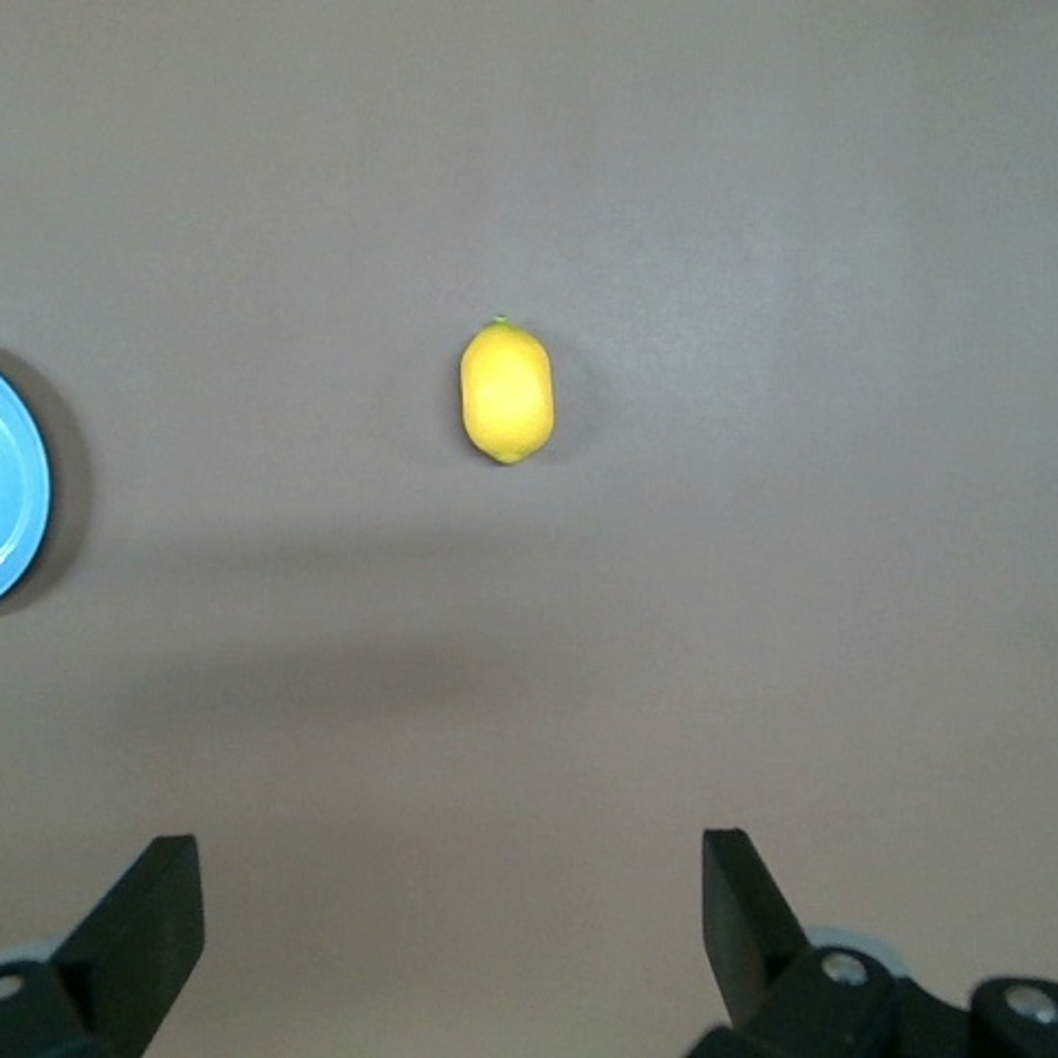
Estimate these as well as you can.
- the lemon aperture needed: 2.2 in
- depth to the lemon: 20.8 in
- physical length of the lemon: 3.6 in
